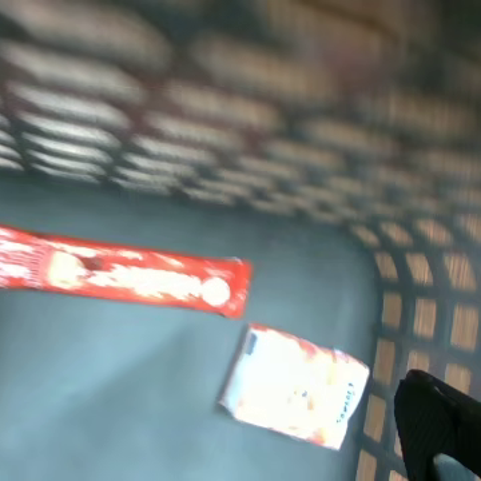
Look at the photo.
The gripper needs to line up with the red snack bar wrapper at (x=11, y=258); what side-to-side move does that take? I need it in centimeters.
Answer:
left 8.7 centimeters
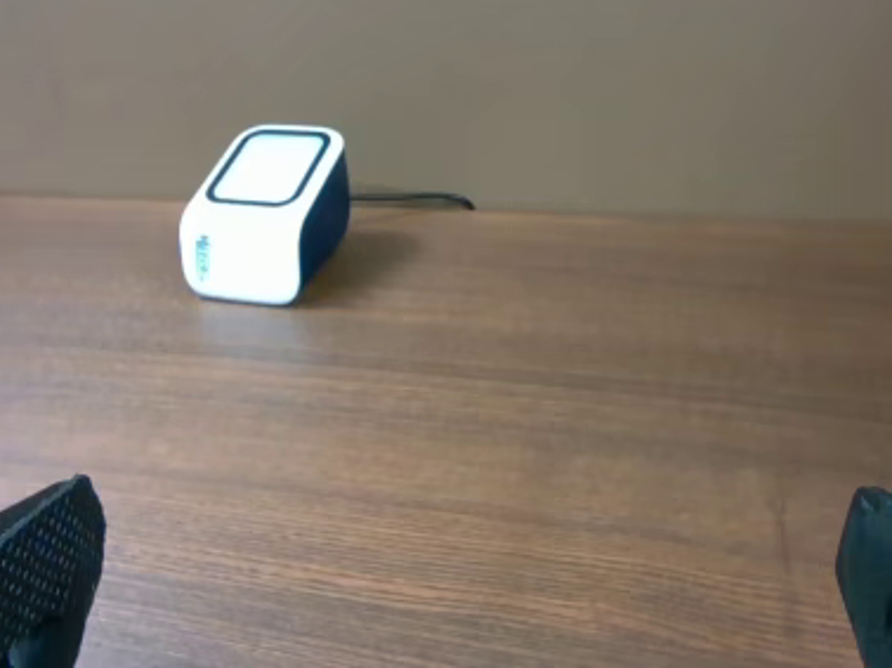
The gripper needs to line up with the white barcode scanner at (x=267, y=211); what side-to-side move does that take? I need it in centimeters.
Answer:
left 13.6 centimeters
